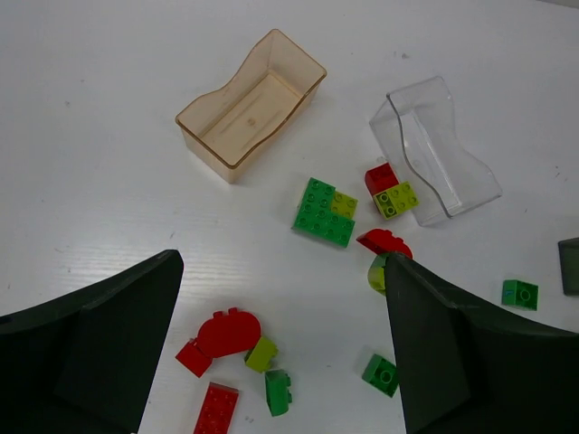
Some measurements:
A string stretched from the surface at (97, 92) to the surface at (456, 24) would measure 507mm.
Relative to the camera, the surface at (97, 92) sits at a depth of 413mm.
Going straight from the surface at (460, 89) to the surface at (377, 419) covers 448mm.
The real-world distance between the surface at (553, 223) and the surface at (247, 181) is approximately 419mm.
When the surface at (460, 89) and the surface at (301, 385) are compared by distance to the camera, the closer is the surface at (301, 385).
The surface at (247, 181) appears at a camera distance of 421mm.
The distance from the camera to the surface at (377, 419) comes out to 389mm.
